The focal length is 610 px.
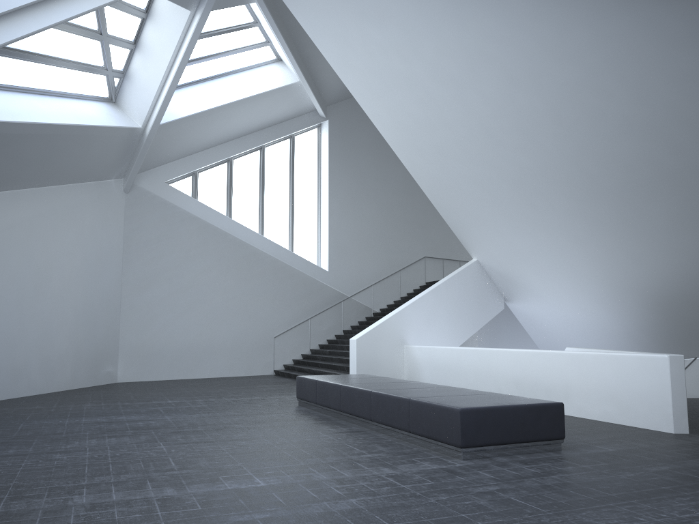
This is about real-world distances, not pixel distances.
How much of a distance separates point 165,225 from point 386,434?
12611 millimetres

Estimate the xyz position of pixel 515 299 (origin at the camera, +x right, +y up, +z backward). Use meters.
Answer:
(5.35, -1.22, -19.56)

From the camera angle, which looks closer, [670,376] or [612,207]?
[670,376]

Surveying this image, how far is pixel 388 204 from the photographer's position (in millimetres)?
24882

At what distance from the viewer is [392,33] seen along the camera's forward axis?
38.6ft

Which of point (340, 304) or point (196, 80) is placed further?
point (340, 304)

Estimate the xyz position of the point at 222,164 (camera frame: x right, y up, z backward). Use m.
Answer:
(-4.36, 3.38, -20.86)

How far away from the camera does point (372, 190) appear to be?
24.4 metres

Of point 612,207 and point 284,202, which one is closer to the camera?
point 612,207

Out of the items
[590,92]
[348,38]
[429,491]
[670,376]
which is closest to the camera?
[429,491]

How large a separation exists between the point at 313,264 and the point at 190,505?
1736 centimetres

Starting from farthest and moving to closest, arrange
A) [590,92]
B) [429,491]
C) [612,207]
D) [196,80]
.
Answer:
1. [196,80]
2. [612,207]
3. [590,92]
4. [429,491]

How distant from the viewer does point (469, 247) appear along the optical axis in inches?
732

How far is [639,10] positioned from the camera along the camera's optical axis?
289 inches

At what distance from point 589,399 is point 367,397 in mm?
3809

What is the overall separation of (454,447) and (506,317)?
64.9 feet

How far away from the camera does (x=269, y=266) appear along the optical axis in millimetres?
21004

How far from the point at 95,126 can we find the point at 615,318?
534 inches

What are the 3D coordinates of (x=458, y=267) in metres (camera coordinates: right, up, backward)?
(4.90, -0.23, -27.25)

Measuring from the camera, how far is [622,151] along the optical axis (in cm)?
972

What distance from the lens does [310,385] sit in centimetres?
1117

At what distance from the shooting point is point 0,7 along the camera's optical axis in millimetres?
9257

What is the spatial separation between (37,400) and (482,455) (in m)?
10.1
